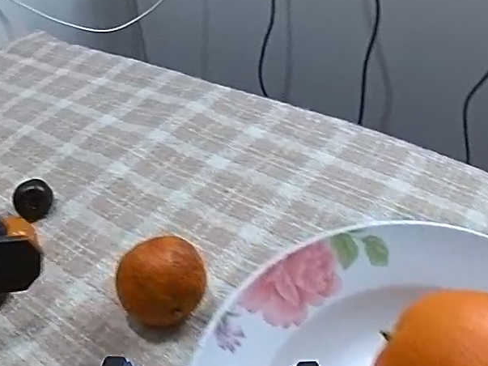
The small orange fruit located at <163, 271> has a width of 1.5 in.
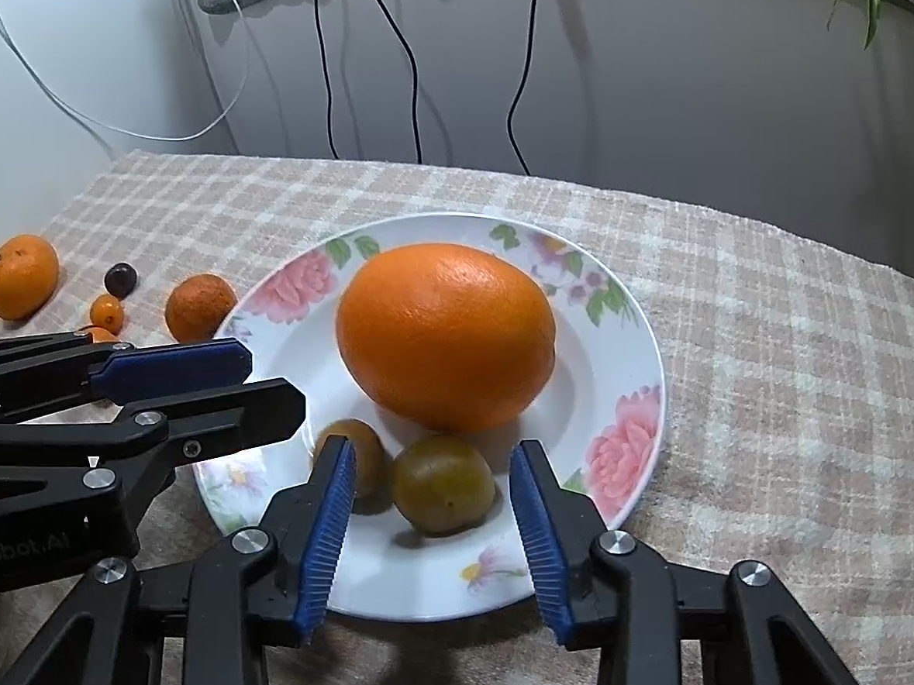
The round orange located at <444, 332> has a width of 2.9 in.
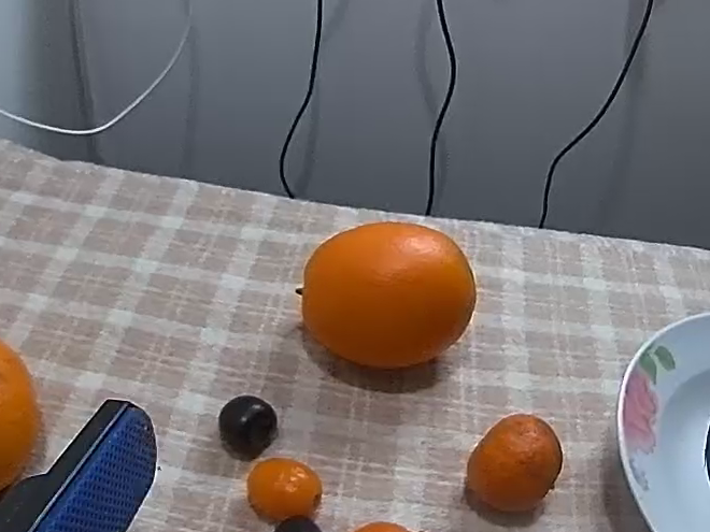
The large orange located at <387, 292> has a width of 2.9 in.
